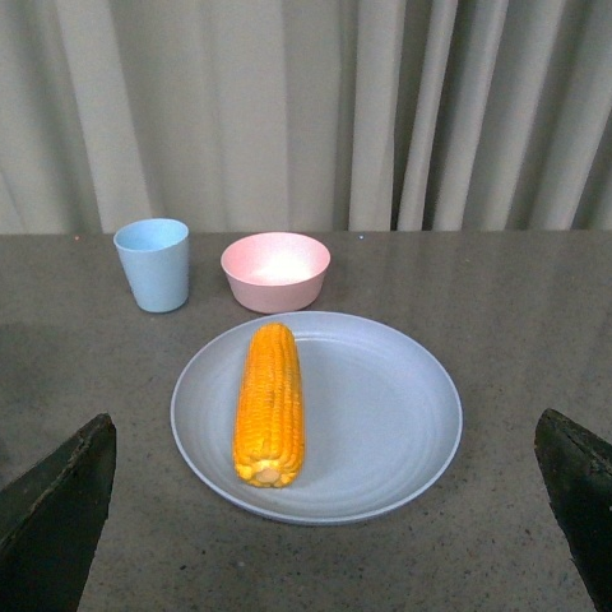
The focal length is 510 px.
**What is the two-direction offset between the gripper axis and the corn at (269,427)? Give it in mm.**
17 to the left; 172 down

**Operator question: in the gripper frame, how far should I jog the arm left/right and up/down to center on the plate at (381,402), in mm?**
74 to the right; 206 down

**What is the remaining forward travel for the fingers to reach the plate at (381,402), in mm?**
251

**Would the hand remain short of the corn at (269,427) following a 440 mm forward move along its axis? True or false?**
False.

